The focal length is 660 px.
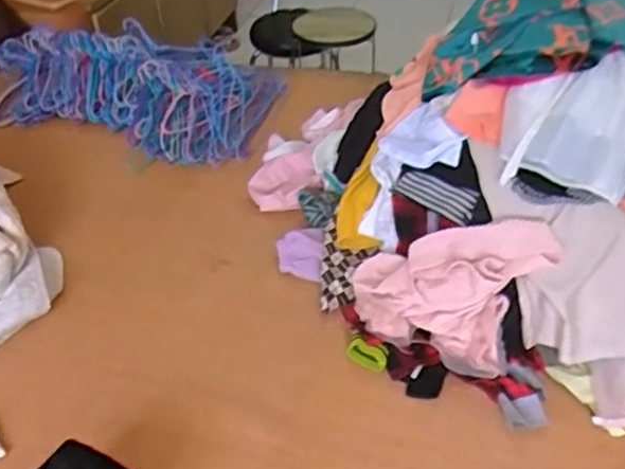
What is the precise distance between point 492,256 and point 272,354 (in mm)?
400

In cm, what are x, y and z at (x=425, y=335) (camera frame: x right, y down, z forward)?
(18.4, 16.4, 107.4)

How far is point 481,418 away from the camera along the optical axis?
986 millimetres

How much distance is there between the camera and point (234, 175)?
148.2 centimetres

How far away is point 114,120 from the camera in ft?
5.34

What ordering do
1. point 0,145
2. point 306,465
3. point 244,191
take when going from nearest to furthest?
point 306,465 → point 244,191 → point 0,145

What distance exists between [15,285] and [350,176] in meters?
0.67

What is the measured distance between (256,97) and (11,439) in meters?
0.98

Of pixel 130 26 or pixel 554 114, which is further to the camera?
pixel 130 26

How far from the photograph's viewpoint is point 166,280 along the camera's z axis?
4.300 ft

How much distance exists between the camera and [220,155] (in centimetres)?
152.5

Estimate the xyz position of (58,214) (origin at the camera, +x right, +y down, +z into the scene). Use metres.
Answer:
(-0.549, -0.044, 1.429)

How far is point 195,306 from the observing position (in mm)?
1247

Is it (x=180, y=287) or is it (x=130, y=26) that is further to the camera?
(x=130, y=26)

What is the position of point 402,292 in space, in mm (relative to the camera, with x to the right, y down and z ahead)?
(149, 97, 1100)

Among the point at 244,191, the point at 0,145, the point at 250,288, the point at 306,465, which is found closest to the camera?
the point at 306,465

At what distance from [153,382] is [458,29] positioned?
32.06 inches

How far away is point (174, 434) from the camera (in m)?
1.01

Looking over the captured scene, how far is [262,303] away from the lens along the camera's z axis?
1.21 meters

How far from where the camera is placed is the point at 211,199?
143.3 cm

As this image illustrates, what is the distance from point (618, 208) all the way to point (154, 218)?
0.91m

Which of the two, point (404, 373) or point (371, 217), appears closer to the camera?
point (404, 373)

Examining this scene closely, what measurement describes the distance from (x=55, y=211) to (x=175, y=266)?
32.2 centimetres
